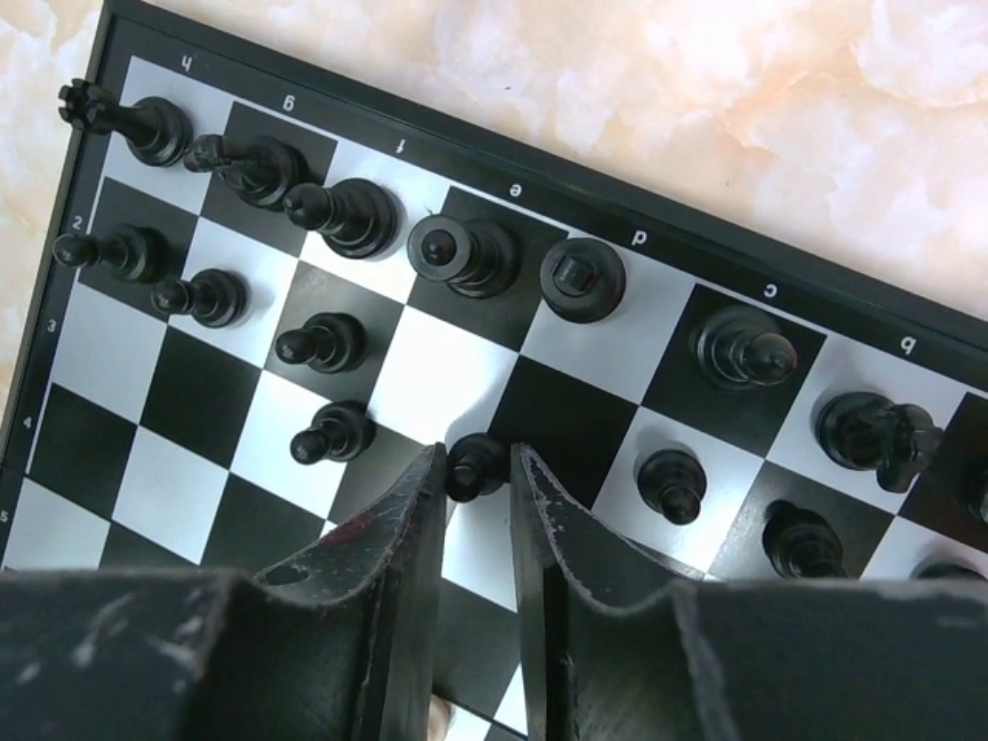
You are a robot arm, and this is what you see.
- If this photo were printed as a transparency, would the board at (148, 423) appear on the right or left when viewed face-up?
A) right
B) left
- B
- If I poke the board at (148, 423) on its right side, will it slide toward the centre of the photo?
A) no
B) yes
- A
